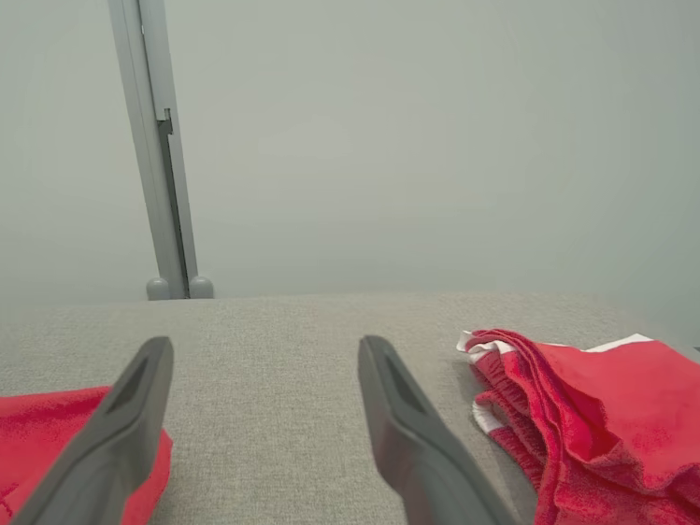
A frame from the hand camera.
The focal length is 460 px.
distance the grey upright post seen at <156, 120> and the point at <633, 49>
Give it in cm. ~65.7 cm
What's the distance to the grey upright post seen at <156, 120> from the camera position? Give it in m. Roughly 0.653 m from the viewpoint.
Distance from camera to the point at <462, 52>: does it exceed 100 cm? no
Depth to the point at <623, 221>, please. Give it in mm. Depth: 818 mm.
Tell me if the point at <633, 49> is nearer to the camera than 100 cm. yes
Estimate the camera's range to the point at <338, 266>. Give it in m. 0.783 m or so.
